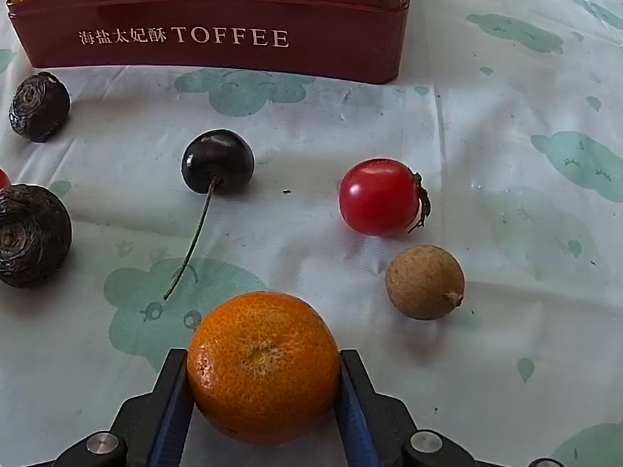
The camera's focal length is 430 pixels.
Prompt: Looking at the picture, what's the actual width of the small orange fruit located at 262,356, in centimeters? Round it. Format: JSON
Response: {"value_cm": 4}

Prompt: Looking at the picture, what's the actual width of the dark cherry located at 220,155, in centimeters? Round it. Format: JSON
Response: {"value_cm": 3}

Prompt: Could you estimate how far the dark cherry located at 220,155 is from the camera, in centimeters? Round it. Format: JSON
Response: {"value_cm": 15}

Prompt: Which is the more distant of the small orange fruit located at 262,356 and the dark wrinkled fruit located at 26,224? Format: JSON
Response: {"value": "dark wrinkled fruit"}

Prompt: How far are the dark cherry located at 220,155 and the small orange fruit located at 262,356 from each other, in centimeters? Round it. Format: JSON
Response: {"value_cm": 8}

